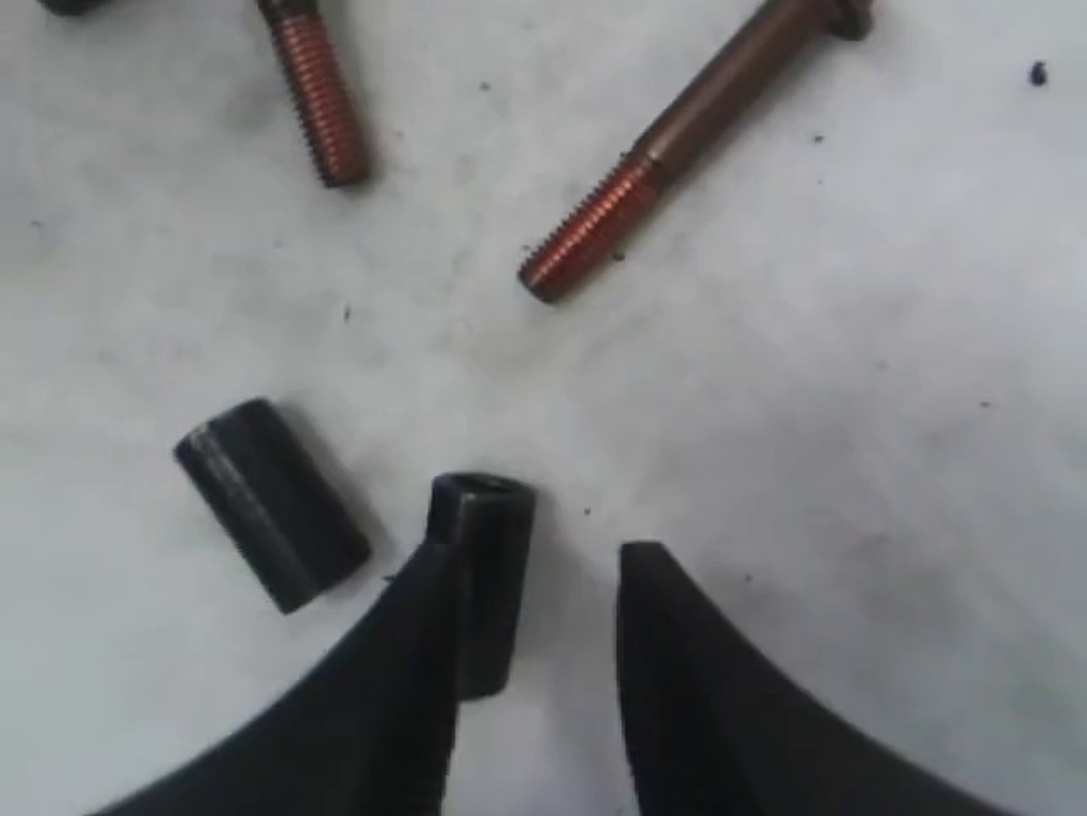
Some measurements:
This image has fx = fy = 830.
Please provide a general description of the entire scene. A pale, smudged surface with scattered dark specks holds two reddish-brown threaded bolts near the top and two short black sleeve-like pieces toward the lower left. Two dark gripper fingers extend into view from the bottom edge, and part of another dark object is visible at the top left corner.
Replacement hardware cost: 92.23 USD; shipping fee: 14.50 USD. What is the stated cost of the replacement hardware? 92.23 USD
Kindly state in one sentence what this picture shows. The picture shows reddish-brown bolts and black sleeve-like parts lying on a pale surface, with a pair of dark gripper fingers in the foreground.
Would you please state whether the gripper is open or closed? The gripper is open.
how long is the loose sleeve @ (x=270, y=502) actually, not in the image
No need to be exact. My estimate is 3 cm.
